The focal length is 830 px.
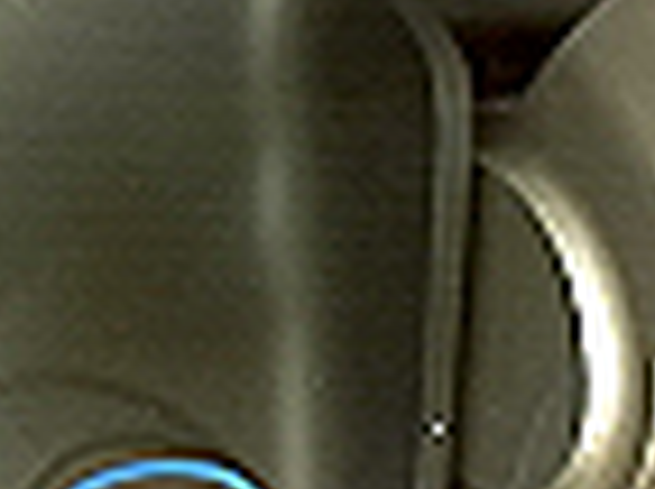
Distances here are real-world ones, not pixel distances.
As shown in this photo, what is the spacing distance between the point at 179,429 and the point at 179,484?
0.02 m

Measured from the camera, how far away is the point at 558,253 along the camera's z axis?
0.20 meters

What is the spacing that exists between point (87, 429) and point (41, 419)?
0.01 meters

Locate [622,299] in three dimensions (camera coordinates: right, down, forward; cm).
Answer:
(6.9, 1.3, 19.2)

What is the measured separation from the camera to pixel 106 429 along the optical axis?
8.86 inches

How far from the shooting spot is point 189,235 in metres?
0.23

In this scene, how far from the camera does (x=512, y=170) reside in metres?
0.21

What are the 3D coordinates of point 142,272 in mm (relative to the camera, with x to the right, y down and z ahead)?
(-50, 8, 224)

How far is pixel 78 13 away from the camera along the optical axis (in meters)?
0.21

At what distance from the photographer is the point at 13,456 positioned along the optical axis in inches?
8.42

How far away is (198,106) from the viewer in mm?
224

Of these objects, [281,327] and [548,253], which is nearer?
[548,253]

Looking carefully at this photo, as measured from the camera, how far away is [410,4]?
0.711 feet

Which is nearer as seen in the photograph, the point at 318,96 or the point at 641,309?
the point at 641,309

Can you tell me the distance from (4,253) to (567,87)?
143 millimetres

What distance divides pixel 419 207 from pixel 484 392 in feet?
0.19

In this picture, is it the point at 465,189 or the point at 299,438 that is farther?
the point at 299,438

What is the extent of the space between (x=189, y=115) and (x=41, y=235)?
0.05 m

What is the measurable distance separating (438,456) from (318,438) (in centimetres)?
3.8

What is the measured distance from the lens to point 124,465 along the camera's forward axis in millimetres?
213

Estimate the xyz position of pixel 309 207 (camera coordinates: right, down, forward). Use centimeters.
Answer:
(-0.5, -1.0, 23.8)
